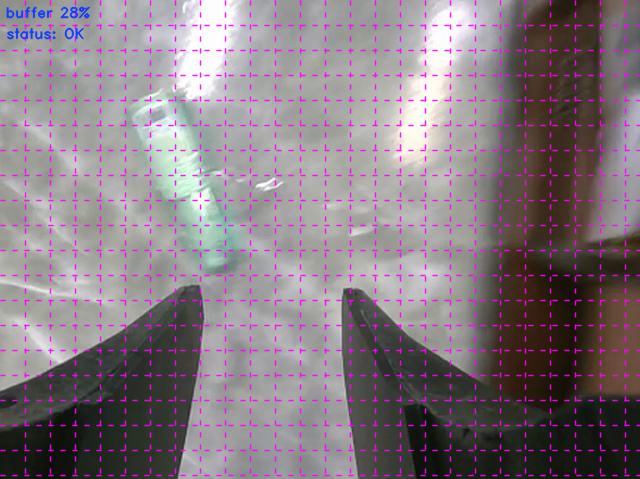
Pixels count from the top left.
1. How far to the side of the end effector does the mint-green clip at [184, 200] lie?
left 1.7 inches
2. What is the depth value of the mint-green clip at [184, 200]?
10.3 inches
